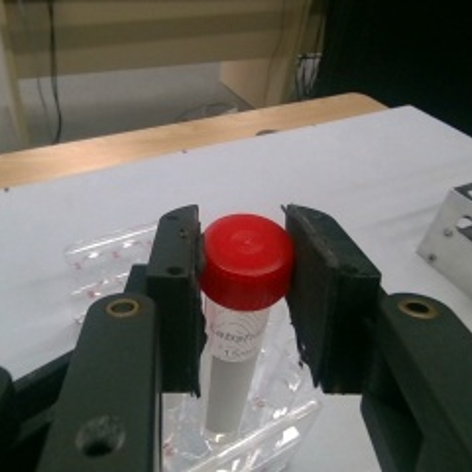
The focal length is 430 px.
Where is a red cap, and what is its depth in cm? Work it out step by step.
Location: (248, 250)
Edge pixels: (205, 262), (292, 262)
Apparent size = 292 - 205 = 87 px
Physical size ≈ 2.0 cm
Depth = focal length × physical size / apparent size = 430 × 2.0 / 87 = 9.9 cm
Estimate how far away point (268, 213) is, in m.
0.43
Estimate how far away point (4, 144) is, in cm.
175.2
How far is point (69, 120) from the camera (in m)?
1.92
